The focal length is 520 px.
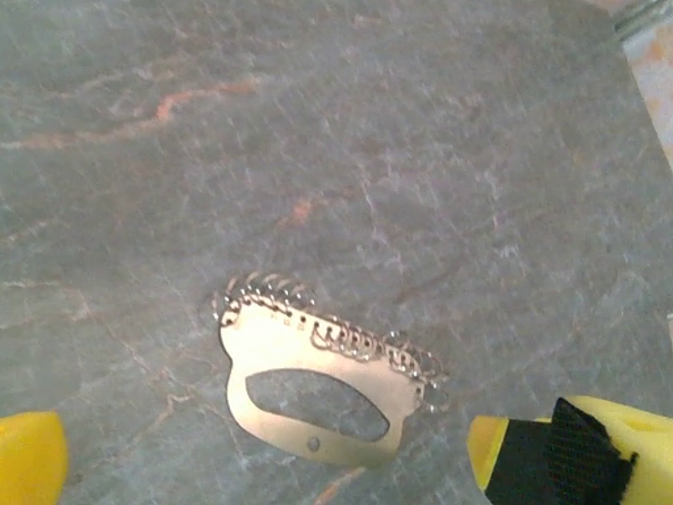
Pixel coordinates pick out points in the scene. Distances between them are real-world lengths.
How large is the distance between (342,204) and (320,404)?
0.467 ft

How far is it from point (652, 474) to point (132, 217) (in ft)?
0.91

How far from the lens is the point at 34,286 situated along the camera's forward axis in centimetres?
25.6

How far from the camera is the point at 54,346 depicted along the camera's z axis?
0.828ft

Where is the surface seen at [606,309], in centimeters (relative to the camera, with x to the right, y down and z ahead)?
(25.7, 5.4, 51.2)

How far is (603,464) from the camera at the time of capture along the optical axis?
83 millimetres

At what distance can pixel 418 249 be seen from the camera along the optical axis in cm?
40.7

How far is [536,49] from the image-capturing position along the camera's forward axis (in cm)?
61.0

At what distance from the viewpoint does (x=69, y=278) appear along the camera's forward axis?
0.27m

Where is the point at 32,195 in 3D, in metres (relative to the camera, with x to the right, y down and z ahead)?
(-0.165, -0.031, 0.268)

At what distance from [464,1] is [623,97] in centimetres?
27.4

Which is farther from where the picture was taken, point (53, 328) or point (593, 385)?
point (593, 385)

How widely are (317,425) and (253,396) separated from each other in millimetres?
45

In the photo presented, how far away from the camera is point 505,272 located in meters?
0.45

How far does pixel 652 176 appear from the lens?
65.4 centimetres

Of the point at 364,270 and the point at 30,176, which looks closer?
the point at 30,176

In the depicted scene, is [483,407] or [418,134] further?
[418,134]
